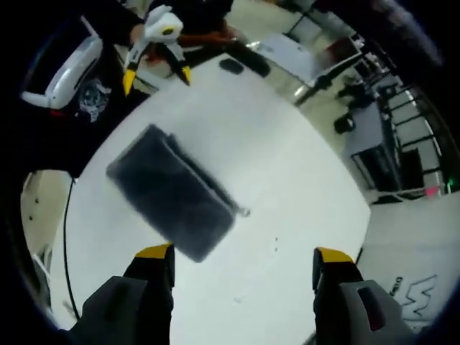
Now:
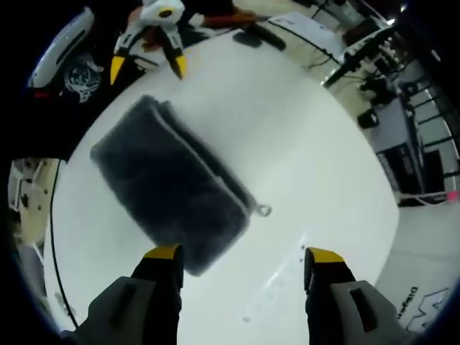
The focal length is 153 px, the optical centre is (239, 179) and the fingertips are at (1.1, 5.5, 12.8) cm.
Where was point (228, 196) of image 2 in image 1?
[219, 204]
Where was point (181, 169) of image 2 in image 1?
[185, 185]
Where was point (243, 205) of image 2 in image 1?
[230, 209]
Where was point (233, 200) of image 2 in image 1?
[223, 207]
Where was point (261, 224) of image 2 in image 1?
[244, 223]
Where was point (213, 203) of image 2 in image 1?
[209, 209]
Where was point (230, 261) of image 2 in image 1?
[221, 252]
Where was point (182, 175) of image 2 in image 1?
[186, 189]
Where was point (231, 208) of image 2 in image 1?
[221, 212]
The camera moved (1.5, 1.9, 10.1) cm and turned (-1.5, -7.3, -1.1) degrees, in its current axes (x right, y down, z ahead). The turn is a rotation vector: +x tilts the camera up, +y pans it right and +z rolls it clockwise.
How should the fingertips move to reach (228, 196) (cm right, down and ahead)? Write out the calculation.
Match in image 1: (219, 204)
Lens distortion: small
Without the rotation = (219, 204) rotated by (1.5, 7.3, 1.1) degrees = (238, 200)
Parallax in x = 238 - 228 = 10 px
Pixels from centre = 238 - 239 = -1 px
Depth = (focal length * move right - pixels from centre * move ahead) / parallax = (153 * 1.5 - (-1) * 10.1) / 10 = (229.5 - (-10.1)) / 10 = 239.6 / 10 = 24.0 cm
Right of the camera = (x - centre x) * depth / focal length = (228 - 239) * 24.0 / 153 = -1.7 cm
Down from the camera = (y - centre y) * depth / focal length = (196 - 179) * 24.0 / 153 = 2.7 cm
From the fingertips = (right, down, depth) - fingertips = (-1.7, 2.7, 24.0) - (1.1, 5.5, 12.8) = (-2.8, -2.8, 11.2) cm
If I closed now, would that point be between the fingertips? no
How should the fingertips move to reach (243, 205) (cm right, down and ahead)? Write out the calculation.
Match in image 1: (230, 209)
Lens distortion: small
Without the rotation = (230, 209) rotated by (1.5, 7.3, 1.1) degrees = (249, 205)
Parallax in x = 249 - 243 = 6 px, too small to triangulate
Estimated depth ≈ 24.9 cm
Right of the camera ≈ 0.8 cm
Down from the camera ≈ 4.3 cm
From the fingertips = (right, down, depth) - fingertips = (0.8, 4.3, 24.9) - (1.1, 5.5, 12.8) = (-0.3, -1.2, 12.1) cm
If I closed now, would that point be between the fingertips? no
